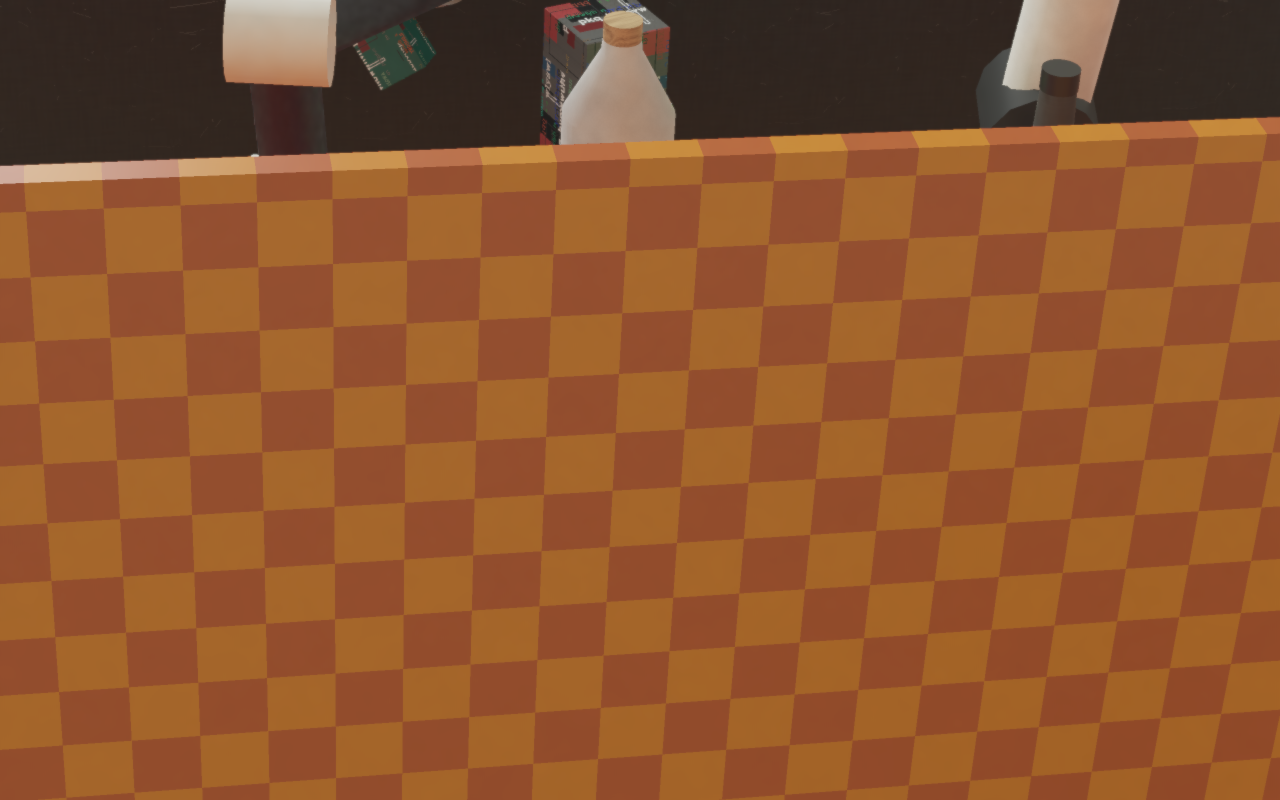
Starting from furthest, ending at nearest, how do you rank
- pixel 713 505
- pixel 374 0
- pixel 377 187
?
pixel 374 0 → pixel 713 505 → pixel 377 187

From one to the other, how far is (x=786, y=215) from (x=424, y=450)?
258 millimetres

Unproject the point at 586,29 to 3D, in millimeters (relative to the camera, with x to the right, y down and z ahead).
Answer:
(-44, -304, 2517)

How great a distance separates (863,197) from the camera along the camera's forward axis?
178.1 cm

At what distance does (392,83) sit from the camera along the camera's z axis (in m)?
2.741

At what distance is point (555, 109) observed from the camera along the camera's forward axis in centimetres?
257.5

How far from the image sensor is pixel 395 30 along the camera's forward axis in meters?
2.720

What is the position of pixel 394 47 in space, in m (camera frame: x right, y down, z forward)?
(-0.218, -0.313, 2.726)

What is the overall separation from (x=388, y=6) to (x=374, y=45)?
1.592ft

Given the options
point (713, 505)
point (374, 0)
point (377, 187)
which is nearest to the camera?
point (377, 187)

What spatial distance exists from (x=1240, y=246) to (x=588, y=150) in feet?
1.331

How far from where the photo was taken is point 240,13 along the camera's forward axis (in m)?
2.102

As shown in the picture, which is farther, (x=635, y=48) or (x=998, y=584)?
(x=635, y=48)

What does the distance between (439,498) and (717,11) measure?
1126 millimetres

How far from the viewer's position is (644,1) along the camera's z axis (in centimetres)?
285.4

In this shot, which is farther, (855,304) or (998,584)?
(998,584)

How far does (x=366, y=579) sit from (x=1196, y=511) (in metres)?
0.529

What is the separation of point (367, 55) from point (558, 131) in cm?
24.7

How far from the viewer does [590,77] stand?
2346mm

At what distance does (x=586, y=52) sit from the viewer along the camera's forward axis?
249.9 cm

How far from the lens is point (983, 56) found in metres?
2.948

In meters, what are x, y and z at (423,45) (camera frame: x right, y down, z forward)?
(-0.194, -0.317, 2.746)
